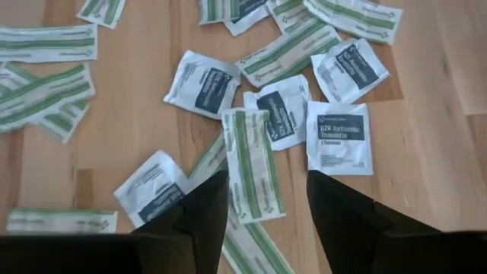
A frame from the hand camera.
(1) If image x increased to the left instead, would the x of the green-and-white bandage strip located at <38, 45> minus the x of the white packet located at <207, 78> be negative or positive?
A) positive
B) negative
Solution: A) positive
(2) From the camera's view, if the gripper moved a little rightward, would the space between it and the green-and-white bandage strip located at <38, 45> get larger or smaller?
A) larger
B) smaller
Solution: A) larger
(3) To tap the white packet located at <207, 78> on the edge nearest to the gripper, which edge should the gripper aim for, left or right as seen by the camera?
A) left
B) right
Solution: B) right
